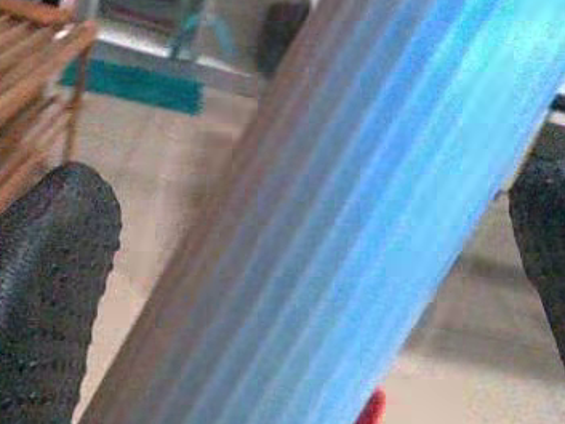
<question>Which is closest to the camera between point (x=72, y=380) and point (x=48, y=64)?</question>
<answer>Point (x=72, y=380)</answer>
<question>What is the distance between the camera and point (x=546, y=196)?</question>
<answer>0.089 m</answer>
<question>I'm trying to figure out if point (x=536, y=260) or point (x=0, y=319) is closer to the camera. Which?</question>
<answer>Point (x=0, y=319)</answer>
